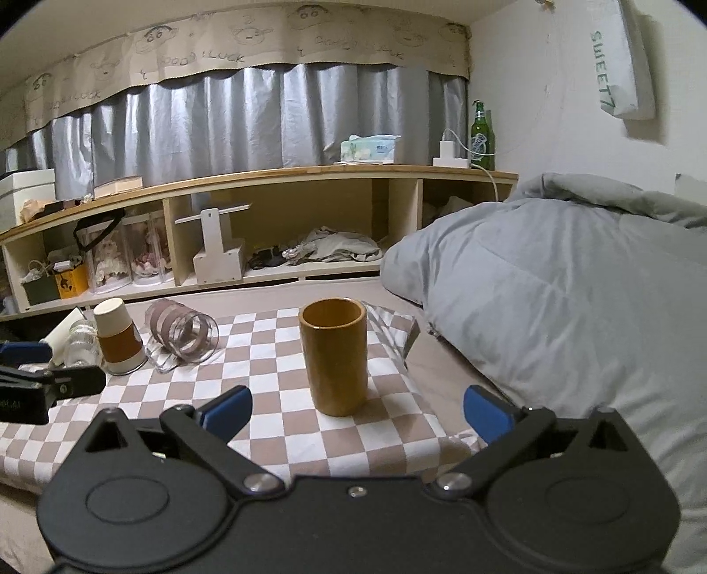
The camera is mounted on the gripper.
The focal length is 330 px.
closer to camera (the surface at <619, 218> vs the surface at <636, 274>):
the surface at <636, 274>
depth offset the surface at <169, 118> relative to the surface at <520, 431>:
0.796 metres
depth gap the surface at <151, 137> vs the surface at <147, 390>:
0.474 metres
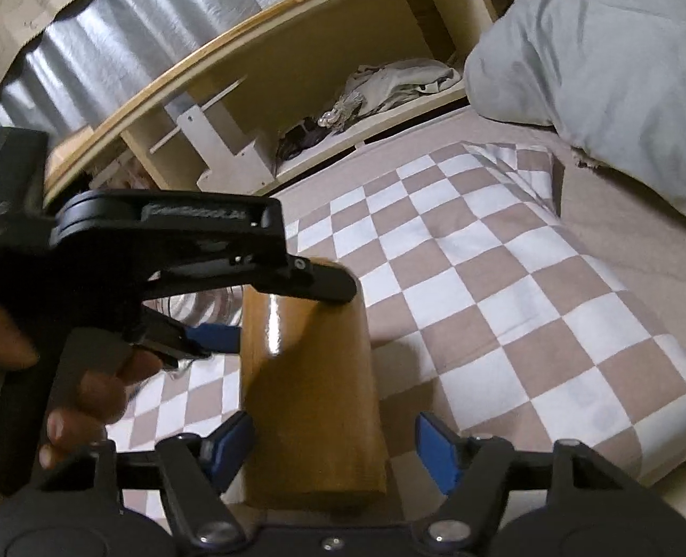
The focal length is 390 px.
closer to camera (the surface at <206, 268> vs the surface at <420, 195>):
the surface at <206, 268>
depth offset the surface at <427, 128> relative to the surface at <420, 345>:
0.406 metres
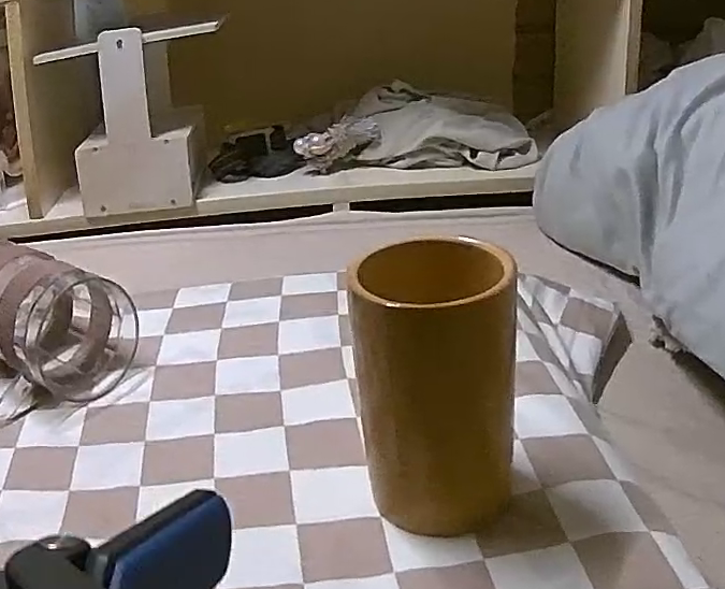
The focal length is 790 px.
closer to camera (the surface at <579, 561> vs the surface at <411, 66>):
the surface at <579, 561>
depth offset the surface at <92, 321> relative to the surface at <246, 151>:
-0.453 metres
